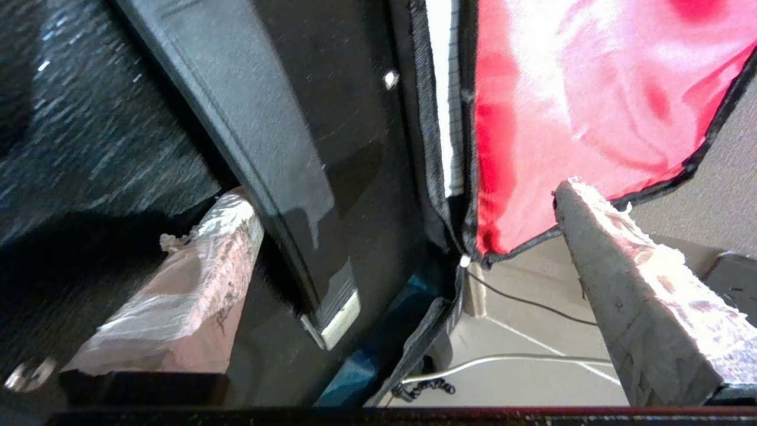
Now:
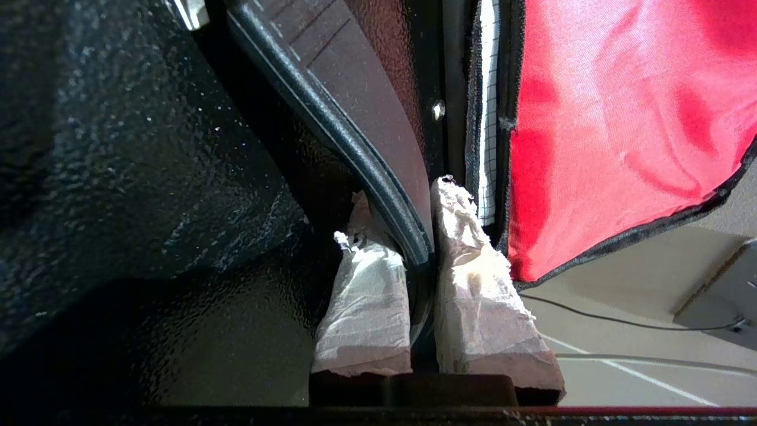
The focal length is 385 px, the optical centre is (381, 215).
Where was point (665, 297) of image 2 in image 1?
hidden
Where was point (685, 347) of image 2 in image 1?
hidden
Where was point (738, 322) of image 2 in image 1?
hidden
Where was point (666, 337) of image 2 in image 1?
hidden
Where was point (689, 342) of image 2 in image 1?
hidden
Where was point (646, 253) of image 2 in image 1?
hidden
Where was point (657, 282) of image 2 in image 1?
hidden
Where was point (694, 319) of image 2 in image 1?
hidden
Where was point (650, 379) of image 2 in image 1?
hidden
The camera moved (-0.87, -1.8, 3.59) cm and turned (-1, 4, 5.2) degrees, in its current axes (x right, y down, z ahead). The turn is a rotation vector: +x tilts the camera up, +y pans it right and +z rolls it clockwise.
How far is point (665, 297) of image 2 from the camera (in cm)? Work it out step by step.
Same point in image 1: hidden, so can't triangulate
Depth by eye ≈ 41.9 cm
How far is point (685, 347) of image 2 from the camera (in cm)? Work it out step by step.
Same point in image 1: hidden, so can't triangulate
Depth by eye ≈ 48.2 cm
